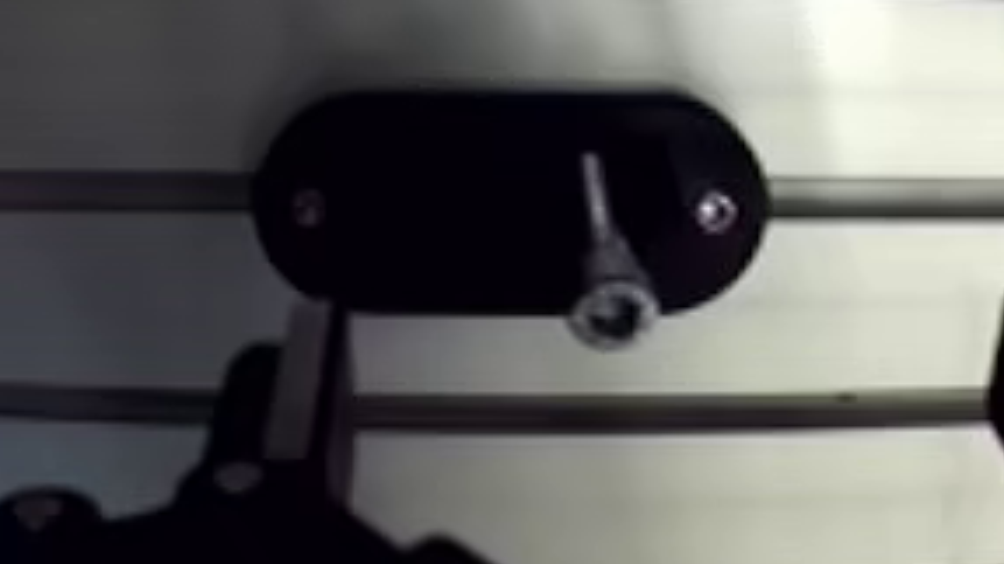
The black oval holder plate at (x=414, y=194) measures 4 centimeters across.
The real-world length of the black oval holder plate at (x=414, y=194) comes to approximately 10 centimeters.
